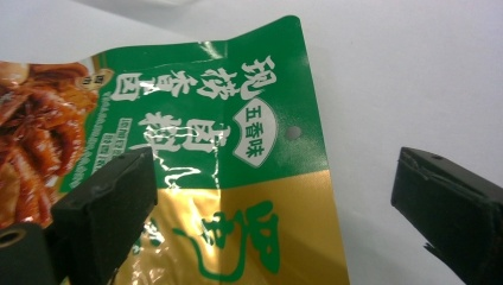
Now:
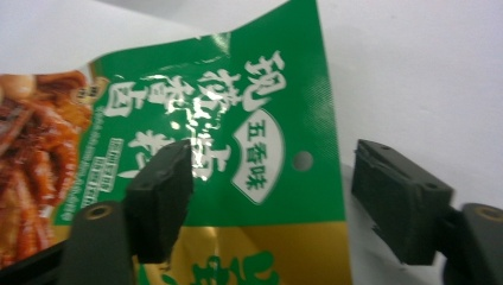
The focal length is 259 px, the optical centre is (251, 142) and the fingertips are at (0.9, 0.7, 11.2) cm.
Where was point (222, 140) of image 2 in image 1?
[223, 122]
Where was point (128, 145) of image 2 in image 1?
[138, 123]
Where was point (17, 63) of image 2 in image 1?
[6, 52]
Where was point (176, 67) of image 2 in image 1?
[179, 63]
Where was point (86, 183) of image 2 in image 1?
[95, 155]
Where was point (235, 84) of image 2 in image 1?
[232, 80]
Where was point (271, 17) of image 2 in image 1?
[262, 31]
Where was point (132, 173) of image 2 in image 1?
[142, 146]
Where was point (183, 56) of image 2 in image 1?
[186, 55]
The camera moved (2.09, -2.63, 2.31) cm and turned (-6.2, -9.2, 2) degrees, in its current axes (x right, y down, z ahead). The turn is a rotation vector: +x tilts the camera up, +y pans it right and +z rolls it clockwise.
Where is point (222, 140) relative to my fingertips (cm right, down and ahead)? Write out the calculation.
In image 1: (223, 122)
Lens distortion: small
With the camera's turn undone = (223, 122) rotated by (6.2, 9.2, -2) degrees = (263, 94)
Parallax in y = 94 - 140 = -46 px
Pixels from centre = 94 - 142 = -48 px
Depth = (focal length * move down - pixels from centre * move ahead) / parallax = (259 * (-2.63) - (-48) * 2.31) / (-46) = (-681.17 - (-110.88)) / (-46) = -570.29 / (-46) = 12.4 cm
Right of the camera = (x - centre x) * depth / focal length = (222 - 251) * 12.4 / 259 = -1.4 cm
Down from the camera = (y - centre y) * depth / focal length = (140 - 142) * 12.4 / 259 = -0.1 cm
From the fingertips = (right, down, depth) - fingertips = (-1.4, -0.1, 12.4) - (0.9, 0.7, 11.2) = (-2.3, -0.8, 1.2) cm
Between the fingers? maybe
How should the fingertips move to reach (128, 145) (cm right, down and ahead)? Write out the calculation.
In image 1: (138, 123)
Lens distortion: small
With the camera's turn undone = (138, 123) rotated by (6.2, 9.2, -2) degrees = (183, 99)
Parallax in x = 183 - 128 = 55 px
Pixels from centre = 183 - 251 = -68 px
Depth = (focal length * move right - pixels from centre * move ahead) / parallax = (259 * 2.09 - (-68) * 2.31) / 55 = (541.31 - (-157.08)) / 55 = 698.39 / 55 = 12.7 cm
Right of the camera = (x - centre x) * depth / focal length = (128 - 251) * 12.7 / 259 = -6.0 cm
Down from the camera = (y - centre y) * depth / focal length = (145 - 142) * 12.7 / 259 = 0.1 cm
From the fingertips = (right, down, depth) - fingertips = (-6.0, 0.1, 12.7) - (0.9, 0.7, 11.2) = (-6.9, -0.6, 1.5) cm
Between the fingers? no
